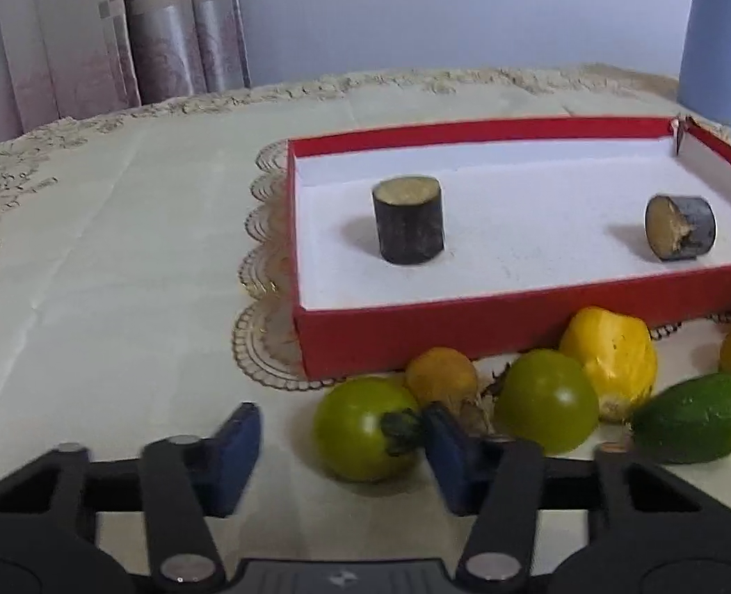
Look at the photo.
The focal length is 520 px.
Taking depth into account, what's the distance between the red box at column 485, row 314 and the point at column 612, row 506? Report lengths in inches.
4.6 in
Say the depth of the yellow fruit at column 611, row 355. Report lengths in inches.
6.7 in
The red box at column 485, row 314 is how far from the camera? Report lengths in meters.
0.187 m
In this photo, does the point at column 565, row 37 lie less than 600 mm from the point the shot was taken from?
No
